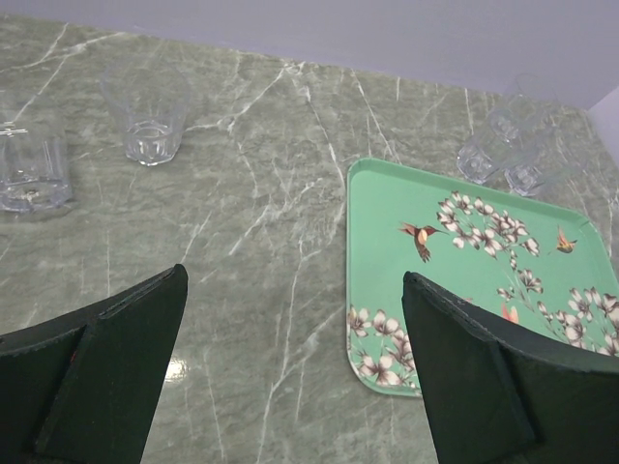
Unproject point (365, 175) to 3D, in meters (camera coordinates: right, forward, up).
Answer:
(0.080, 0.532, 0.083)

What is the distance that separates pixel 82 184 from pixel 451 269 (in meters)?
0.455

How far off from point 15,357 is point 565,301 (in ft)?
2.095

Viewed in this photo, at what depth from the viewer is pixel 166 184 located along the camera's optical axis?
0.436 m

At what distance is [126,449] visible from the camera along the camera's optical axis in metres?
0.103

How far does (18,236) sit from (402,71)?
0.617m

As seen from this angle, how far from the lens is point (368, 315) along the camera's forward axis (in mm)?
434

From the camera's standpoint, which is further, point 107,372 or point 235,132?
point 235,132

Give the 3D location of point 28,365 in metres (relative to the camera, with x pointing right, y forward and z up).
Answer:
(-0.050, 0.067, -0.024)

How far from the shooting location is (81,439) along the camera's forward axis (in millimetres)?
83

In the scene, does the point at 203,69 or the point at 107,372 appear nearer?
the point at 107,372

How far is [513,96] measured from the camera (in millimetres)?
732

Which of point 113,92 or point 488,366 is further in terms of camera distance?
point 113,92

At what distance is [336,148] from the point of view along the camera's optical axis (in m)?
0.542

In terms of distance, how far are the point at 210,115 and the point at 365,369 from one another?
14.58 inches

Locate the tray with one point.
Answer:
(455, 291)

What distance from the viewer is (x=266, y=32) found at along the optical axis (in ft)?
1.852

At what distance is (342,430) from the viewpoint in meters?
0.374
